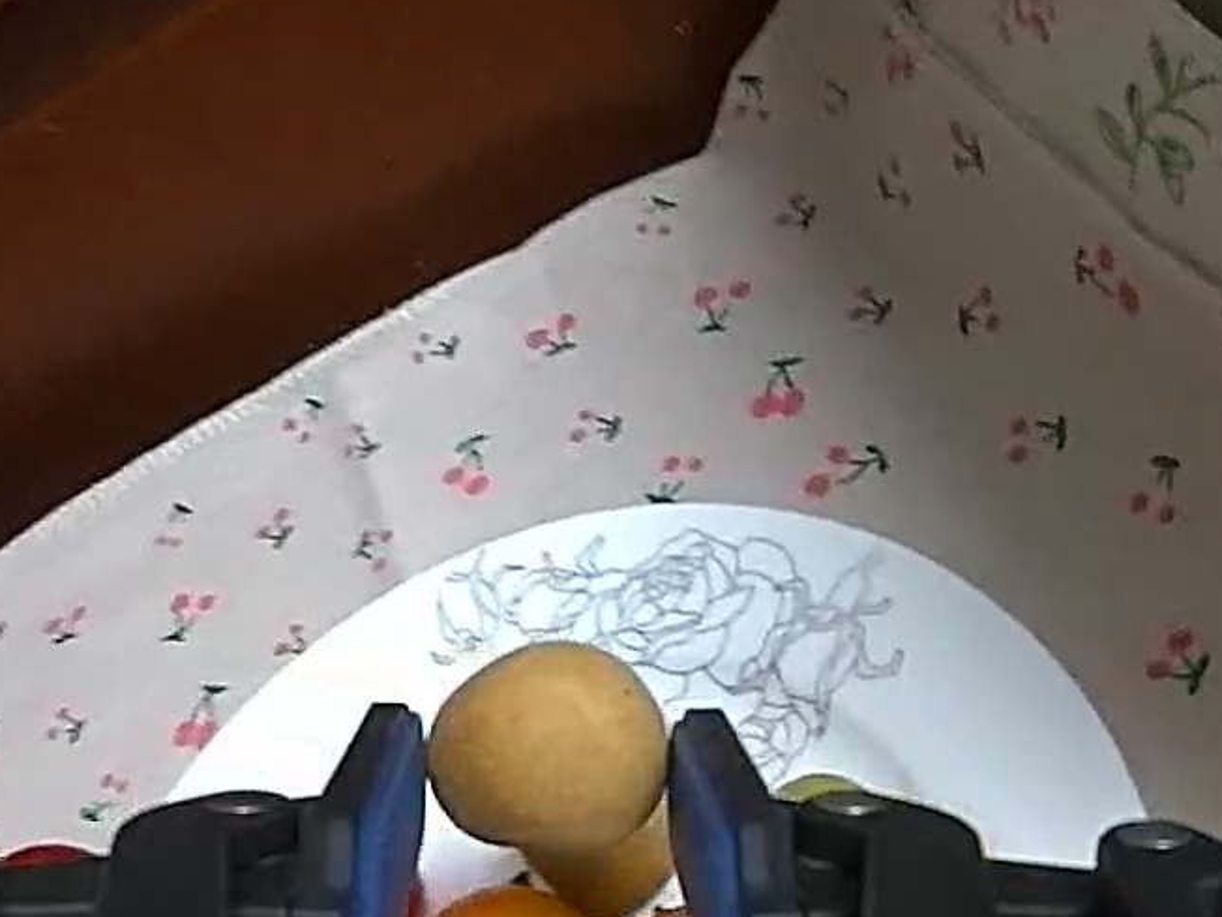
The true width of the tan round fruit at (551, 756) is 2.5 cm.
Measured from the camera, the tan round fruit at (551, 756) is 14.0 cm away.
